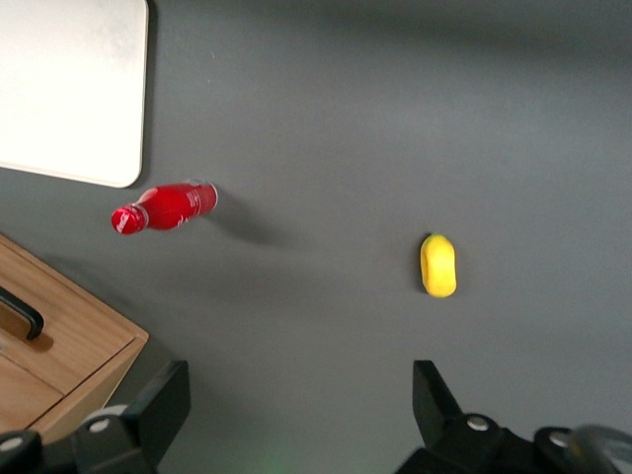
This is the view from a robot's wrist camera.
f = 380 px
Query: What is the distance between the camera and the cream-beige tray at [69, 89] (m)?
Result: Roughly 0.518 m from the viewpoint.
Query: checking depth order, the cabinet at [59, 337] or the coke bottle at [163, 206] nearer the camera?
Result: The coke bottle is nearer.
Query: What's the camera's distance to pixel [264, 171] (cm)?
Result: Close to 52.5 cm.
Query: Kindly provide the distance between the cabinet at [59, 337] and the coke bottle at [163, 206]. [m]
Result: approx 0.248 m
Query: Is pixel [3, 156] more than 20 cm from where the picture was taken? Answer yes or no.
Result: Yes.
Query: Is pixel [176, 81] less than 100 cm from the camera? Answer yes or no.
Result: Yes.
